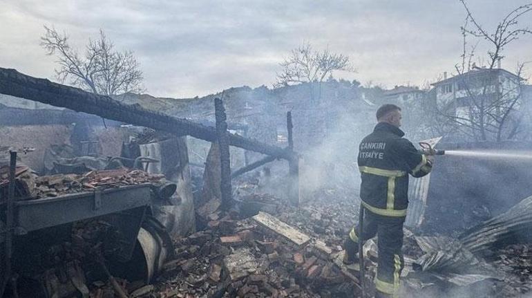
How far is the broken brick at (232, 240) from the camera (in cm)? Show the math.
Edge pixels: (219, 240), (241, 239)
Actual size: about 38.0 cm
Size in pixels = sqrt((241 - 219)^2 + (240 - 239)^2) = 22 px
Focal length: about 290 px
Distance = focal length * actual size / size in pixels = 290 * 38.0 / 22 = 500.9 cm
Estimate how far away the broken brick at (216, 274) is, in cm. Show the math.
Edge pixels: (215, 263), (215, 282)
Actual size: about 27.2 cm
Size in pixels = 282 - 263 = 19 px
Distance = focal length * actual size / size in pixels = 290 * 27.2 / 19 = 415.2 cm
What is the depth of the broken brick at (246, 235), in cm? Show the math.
Edge pixels: (238, 234), (253, 234)
Actual size: about 28.2 cm
Size in pixels = 253 - 238 = 15 px
Distance = focal length * actual size / size in pixels = 290 * 28.2 / 15 = 545.2 cm
